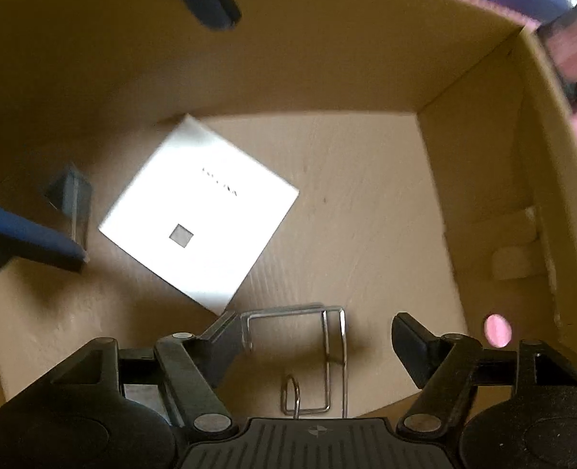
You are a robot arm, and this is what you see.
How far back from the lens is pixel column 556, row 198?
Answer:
about 14.1 centimeters
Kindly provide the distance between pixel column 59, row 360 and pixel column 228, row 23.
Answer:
about 17.3 centimeters
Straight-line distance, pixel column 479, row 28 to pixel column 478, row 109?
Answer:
about 5.2 centimeters
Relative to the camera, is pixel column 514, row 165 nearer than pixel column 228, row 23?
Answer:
no
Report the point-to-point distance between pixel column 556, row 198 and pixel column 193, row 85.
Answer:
about 19.3 centimeters
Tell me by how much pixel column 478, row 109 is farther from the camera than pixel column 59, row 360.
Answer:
about 3.6 centimeters
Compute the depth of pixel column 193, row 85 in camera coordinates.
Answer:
about 17.2 centimeters
